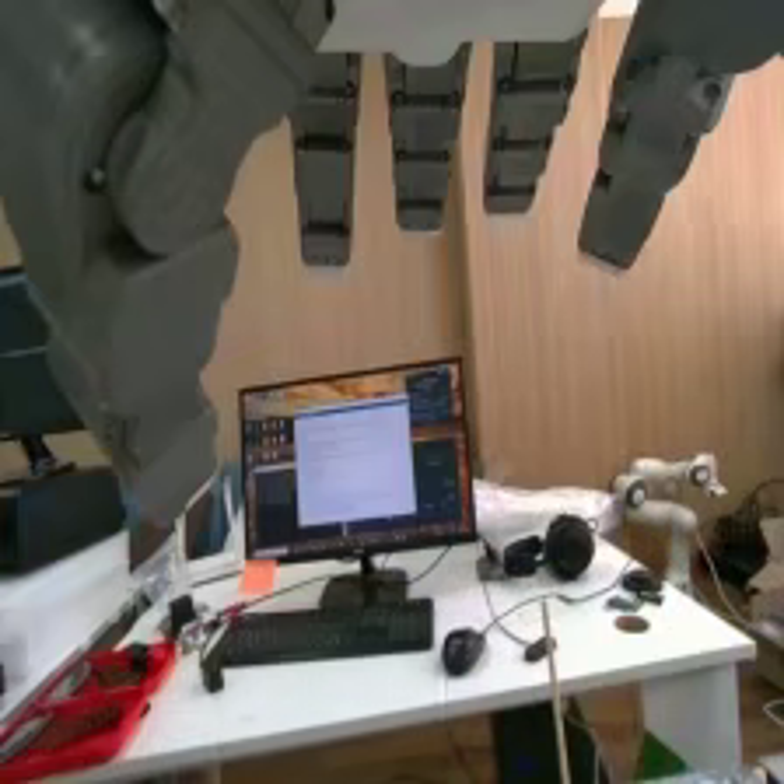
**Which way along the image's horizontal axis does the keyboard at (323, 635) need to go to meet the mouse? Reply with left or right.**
right

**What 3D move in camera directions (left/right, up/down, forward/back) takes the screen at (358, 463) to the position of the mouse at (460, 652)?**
right by 19.2 centimeters / down by 20.0 centimeters / back by 31.0 centimeters

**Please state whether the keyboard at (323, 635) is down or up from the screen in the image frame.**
down

